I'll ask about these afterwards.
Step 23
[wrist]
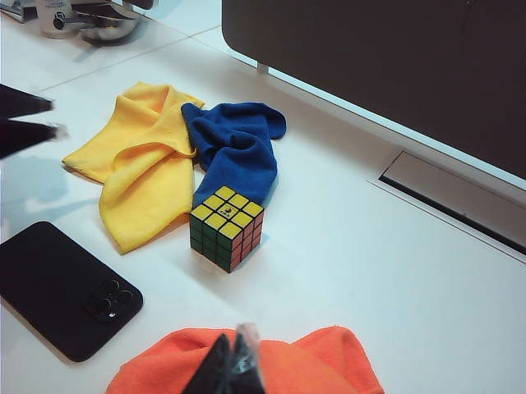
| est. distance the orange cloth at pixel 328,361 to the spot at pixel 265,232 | 172 millimeters |
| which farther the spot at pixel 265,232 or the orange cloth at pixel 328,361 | The spot at pixel 265,232 |
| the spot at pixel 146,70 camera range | 695 millimeters |
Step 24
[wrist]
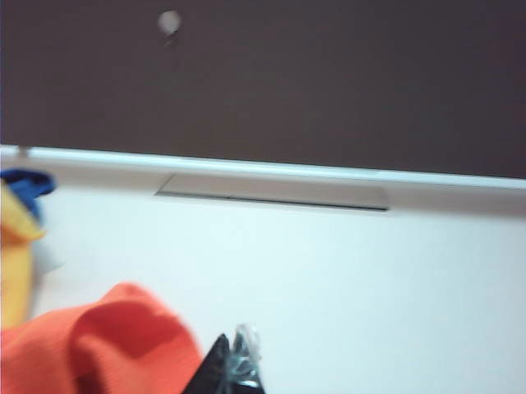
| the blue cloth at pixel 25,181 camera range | 594 millimeters |
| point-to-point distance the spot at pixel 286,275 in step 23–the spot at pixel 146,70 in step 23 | 495 millimeters |
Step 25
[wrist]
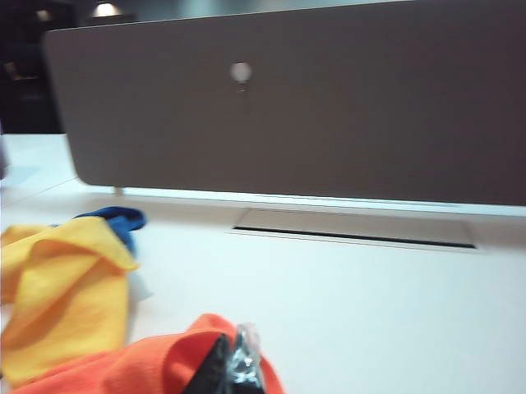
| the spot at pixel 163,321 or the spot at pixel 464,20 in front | The spot at pixel 163,321 |
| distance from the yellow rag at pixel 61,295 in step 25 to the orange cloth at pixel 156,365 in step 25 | 172 millimeters |
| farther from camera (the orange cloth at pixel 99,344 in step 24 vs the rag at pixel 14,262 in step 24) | The rag |
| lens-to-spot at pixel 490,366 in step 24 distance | 316 millimeters |
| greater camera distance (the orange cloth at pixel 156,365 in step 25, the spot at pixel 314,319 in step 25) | The spot at pixel 314,319 in step 25 |
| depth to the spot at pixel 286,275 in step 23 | 409 millimeters |
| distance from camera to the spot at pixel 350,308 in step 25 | 419 millimeters |
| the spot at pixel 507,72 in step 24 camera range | 591 millimeters |
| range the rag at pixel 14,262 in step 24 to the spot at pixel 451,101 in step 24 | 643 millimeters |
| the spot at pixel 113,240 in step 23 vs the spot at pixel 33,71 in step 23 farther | The spot at pixel 33,71 in step 23 |
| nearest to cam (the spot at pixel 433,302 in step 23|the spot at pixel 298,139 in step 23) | The spot at pixel 433,302 in step 23 |
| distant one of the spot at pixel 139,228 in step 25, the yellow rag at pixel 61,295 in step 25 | The spot at pixel 139,228 in step 25 |
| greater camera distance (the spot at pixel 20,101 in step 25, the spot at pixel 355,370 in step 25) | The spot at pixel 20,101 in step 25 |
